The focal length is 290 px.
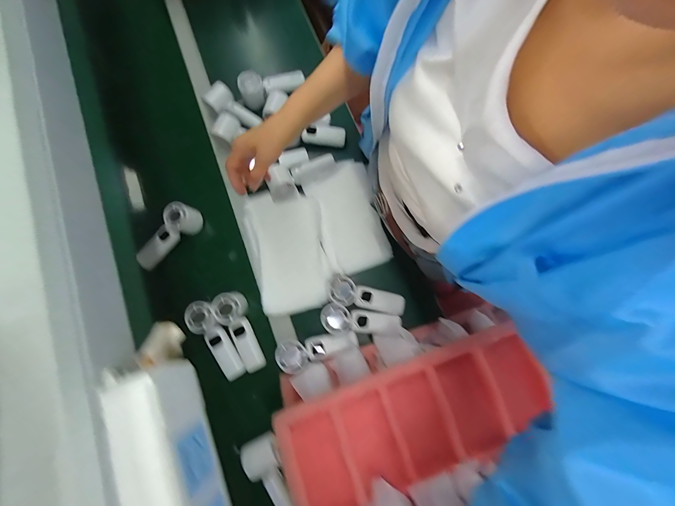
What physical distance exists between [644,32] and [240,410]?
2.174 feet

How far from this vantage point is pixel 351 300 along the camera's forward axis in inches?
21.82

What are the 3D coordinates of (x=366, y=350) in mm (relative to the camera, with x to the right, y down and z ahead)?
(56, 191, 569)

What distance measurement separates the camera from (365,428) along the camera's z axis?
0.45 m

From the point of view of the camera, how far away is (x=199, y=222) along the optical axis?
2.078 ft

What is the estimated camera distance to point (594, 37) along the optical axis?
154mm

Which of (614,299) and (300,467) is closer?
(614,299)

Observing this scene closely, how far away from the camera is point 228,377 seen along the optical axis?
55.7cm

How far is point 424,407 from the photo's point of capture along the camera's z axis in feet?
1.50

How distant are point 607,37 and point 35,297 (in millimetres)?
733

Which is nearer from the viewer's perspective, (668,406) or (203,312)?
(668,406)

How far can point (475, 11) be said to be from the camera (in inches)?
7.53

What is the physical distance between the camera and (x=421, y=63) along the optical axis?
0.25 m

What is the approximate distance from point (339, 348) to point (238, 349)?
197mm

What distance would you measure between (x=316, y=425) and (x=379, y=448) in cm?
10.1

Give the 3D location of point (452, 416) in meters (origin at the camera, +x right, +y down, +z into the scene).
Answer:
(0.179, 0.256, 0.455)

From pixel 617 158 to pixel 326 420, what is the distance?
468 mm

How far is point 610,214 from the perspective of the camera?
0.516 feet

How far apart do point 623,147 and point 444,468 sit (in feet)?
1.56

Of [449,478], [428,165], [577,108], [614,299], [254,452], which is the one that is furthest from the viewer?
[254,452]

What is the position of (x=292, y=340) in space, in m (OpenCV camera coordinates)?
(-0.089, 0.170, 0.562)

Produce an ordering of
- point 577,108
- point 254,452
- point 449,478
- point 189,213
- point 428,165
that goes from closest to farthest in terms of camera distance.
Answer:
point 577,108
point 428,165
point 449,478
point 254,452
point 189,213

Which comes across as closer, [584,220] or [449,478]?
[584,220]
